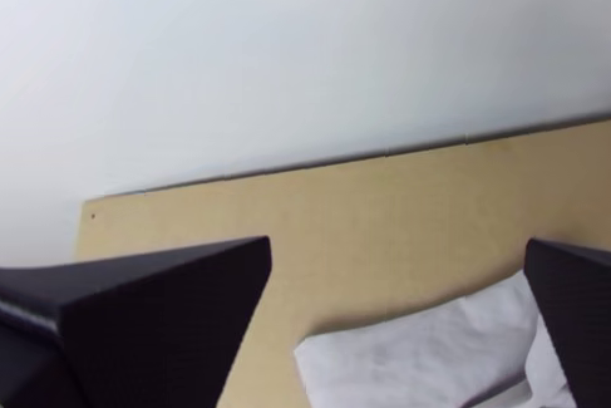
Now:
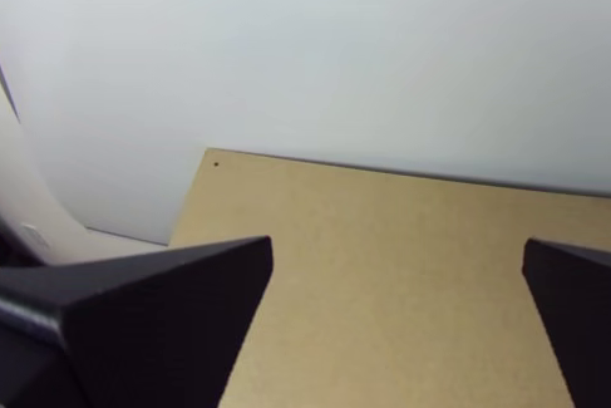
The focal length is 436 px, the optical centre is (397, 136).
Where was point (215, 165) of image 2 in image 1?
[92, 218]
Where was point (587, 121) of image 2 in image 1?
[439, 65]
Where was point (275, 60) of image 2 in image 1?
[93, 106]
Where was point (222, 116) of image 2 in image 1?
[79, 168]
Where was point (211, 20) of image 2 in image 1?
[26, 89]
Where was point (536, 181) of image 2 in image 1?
[411, 140]
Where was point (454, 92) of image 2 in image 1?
[270, 80]
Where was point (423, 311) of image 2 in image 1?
[300, 319]
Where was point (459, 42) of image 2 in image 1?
[248, 29]
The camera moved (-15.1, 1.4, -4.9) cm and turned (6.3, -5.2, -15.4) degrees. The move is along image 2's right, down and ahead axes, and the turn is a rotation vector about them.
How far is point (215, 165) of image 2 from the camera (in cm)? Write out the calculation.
Same point in image 1: (92, 218)
Lens distortion: too large to triangulate
Depth ≈ 56.8 cm
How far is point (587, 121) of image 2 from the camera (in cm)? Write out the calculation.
Same point in image 1: (439, 65)
Lens distortion: too large to triangulate
Depth ≈ 55.3 cm
